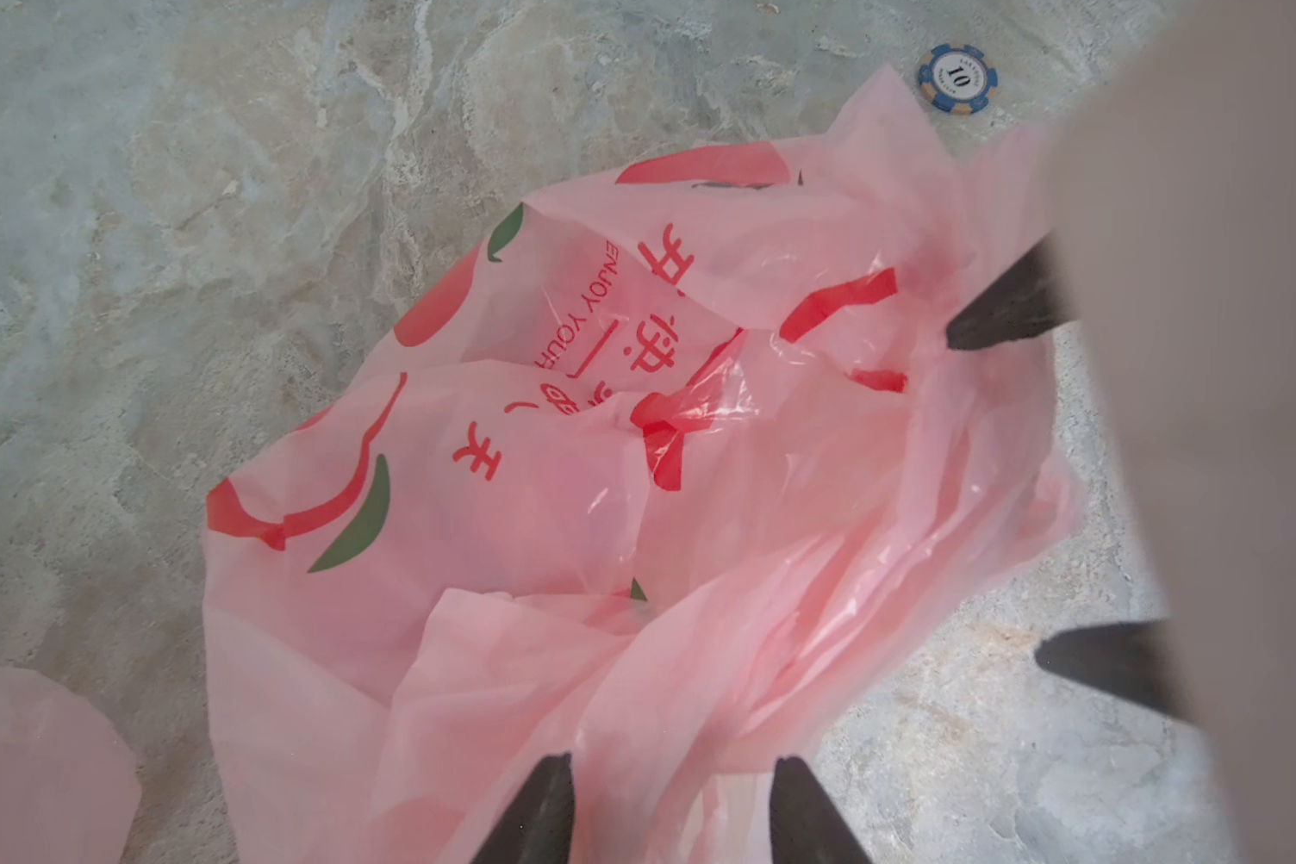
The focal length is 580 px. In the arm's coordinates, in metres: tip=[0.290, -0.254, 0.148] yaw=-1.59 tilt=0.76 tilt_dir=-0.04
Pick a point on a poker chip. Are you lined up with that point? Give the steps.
Poker chip: at (958, 80)
Going straight down, the gripper lands at: (678, 758)
Gap right in the image ≈ 0.145 m
Gap up in the image ≈ 0.271 m
Image right, in the arm's axes = (cos(yaw), sin(yaw)) = (cos(-1.59), sin(-1.59)) = (-0.019, -1.000)
Image up, in the arm's axes = (-sin(yaw), cos(yaw)) = (1.000, -0.019)
Move = gap right × image right + gap up × image up = 0.145 × (-0.019, -1.000) + 0.271 × (1.000, -0.019) = (0.268, -0.150) m
Target = tip + move = (0.290, -0.254) + (0.268, -0.150) = (0.558, -0.404) m
Distance to move = √(0.268² + (-0.150)²) = 0.307 m
Lined up (within 0.02 m)? 0.307 ≥ 0.02, so no
